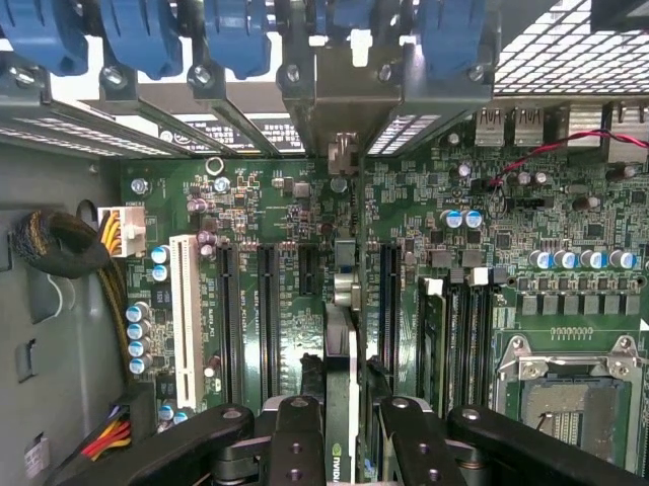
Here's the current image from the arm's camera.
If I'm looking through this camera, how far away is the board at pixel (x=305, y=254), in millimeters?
198 millimeters, roughly.
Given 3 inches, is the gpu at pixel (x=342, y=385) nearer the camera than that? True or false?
false
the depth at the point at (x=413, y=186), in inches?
Estimated at 7.8 inches.
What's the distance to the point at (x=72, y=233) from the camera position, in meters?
I'd say 0.157 meters.
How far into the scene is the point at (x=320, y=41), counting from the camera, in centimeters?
The camera is 8.8 centimeters from the point at (x=320, y=41).
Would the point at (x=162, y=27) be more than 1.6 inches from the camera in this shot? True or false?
true
